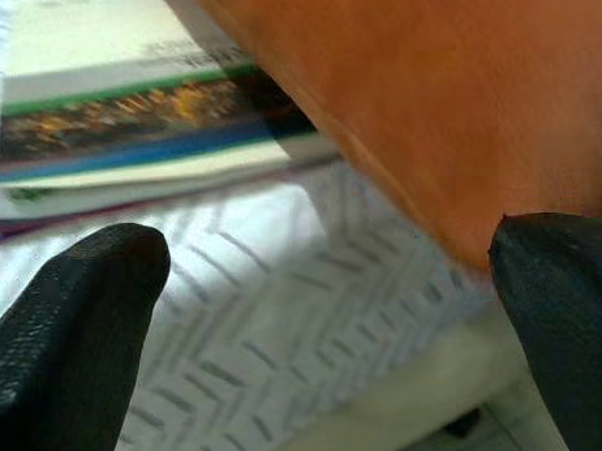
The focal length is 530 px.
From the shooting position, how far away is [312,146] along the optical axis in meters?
0.263

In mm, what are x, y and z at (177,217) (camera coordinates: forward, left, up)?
(245, 58, 4)

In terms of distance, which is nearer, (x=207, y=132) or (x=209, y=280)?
(x=209, y=280)

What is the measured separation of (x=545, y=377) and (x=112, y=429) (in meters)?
0.068

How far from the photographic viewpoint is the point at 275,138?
0.266 metres

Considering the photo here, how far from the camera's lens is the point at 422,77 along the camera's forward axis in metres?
0.180

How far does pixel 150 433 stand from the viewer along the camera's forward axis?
26.1 cm

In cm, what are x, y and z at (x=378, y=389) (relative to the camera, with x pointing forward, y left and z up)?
(35.5, -5.2, -10.9)

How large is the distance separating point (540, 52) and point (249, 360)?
190mm

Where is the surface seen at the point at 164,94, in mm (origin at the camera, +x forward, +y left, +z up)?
(297, 79, 75)

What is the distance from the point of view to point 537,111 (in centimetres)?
16.1

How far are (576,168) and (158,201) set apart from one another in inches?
6.91

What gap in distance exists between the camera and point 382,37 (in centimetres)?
19.3

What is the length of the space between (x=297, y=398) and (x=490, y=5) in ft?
0.751

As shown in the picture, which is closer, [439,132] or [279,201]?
[439,132]

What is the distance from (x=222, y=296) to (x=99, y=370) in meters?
0.163

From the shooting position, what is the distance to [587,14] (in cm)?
17.0

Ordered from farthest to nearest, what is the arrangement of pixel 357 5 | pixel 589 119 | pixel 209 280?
pixel 209 280 → pixel 357 5 → pixel 589 119

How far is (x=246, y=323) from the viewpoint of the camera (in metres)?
0.252

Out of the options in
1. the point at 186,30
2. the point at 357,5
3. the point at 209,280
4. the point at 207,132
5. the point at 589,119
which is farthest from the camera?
the point at 186,30

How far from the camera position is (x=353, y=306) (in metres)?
0.284

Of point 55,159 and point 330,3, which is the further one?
point 55,159

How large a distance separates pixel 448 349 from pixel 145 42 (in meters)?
0.300
